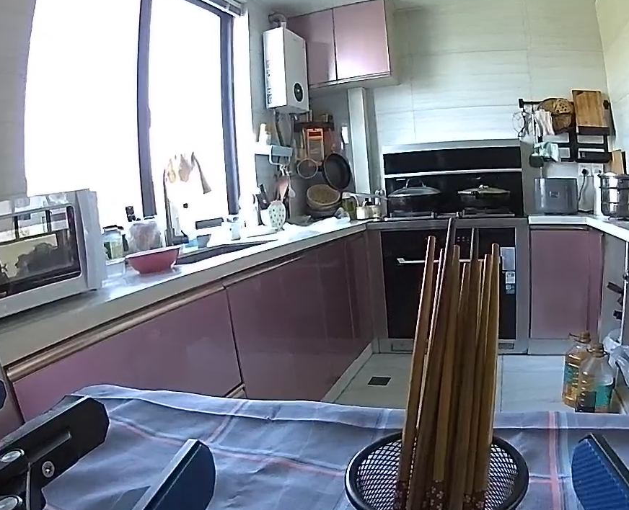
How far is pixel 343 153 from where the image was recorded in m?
3.015

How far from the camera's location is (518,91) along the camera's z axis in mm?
2524

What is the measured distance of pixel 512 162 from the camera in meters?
2.496

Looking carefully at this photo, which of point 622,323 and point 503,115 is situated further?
point 503,115

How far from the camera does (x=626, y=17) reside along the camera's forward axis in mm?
1667

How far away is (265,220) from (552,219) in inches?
61.72

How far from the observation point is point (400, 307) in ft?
8.125

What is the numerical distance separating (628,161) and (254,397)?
2.339 metres

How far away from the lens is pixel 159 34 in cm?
191.0

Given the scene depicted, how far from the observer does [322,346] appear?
1914 mm

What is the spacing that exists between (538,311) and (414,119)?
148.5 cm

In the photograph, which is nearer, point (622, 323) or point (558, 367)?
point (622, 323)

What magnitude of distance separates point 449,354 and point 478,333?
0.020 metres

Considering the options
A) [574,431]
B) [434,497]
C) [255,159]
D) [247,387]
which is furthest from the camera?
[255,159]

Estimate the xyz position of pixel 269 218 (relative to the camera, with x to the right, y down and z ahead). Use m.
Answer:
(-0.253, -0.205, 2.468)

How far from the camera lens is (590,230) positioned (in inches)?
78.07

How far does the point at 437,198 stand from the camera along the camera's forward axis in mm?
2517

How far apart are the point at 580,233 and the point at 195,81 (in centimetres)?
219.0

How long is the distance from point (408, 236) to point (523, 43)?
156.1 cm

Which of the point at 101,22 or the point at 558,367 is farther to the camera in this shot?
the point at 558,367

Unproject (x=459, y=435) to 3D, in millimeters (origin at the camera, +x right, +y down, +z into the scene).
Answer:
(74, 93, 206)

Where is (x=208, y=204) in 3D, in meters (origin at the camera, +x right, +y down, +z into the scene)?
(-0.572, -0.279, 2.325)

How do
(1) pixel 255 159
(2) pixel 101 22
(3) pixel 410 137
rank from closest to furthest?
(2) pixel 101 22 → (1) pixel 255 159 → (3) pixel 410 137
